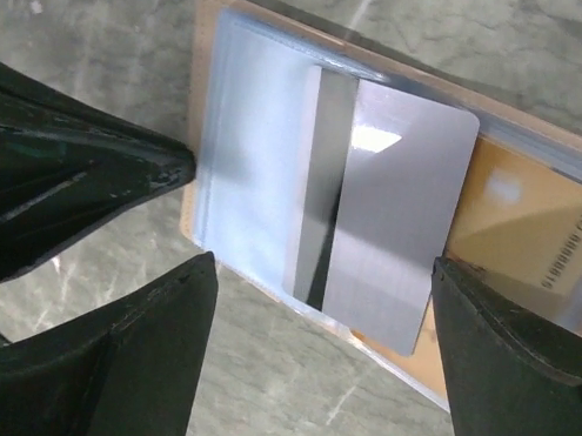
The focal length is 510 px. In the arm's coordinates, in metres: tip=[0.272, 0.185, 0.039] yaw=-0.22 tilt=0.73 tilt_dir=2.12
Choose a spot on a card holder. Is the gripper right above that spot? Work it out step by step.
Card holder: at (258, 49)
Where the gripper would land: (357, 242)
Gap right in the image: about -0.039 m
Gap up in the image: about 0.058 m
Image right, in the arm's axes = (cos(yaw), sin(yaw)) = (cos(-0.22), sin(-0.22)) = (0.976, -0.218)
Image up, in the arm's axes = (-sin(yaw), cos(yaw)) = (0.218, 0.976)
Move = gap right * image right + gap up * image up = -0.039 * (0.976, -0.218) + 0.058 * (0.218, 0.976) = (-0.025, 0.065) m
Target = tip + move = (0.272, 0.185) + (-0.025, 0.065) = (0.247, 0.250) m
Distance to move = sqrt((-0.025)^2 + 0.065^2) = 0.070 m
Lined up (within 0.02 m)? 0.070 >= 0.02, so no
